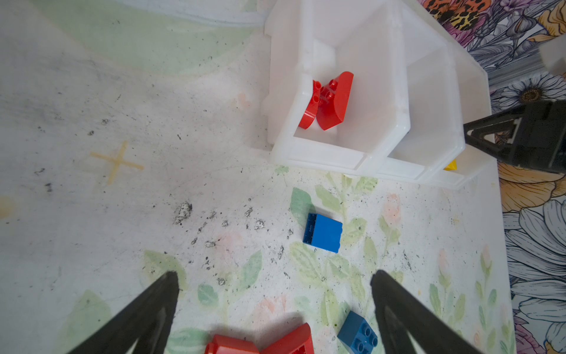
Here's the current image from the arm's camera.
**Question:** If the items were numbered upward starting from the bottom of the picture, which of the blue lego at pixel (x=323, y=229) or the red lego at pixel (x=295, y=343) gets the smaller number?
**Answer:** the red lego

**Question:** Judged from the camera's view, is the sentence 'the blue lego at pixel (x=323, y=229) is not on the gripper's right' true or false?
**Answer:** false

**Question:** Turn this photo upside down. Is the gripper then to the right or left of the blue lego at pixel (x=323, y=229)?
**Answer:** right

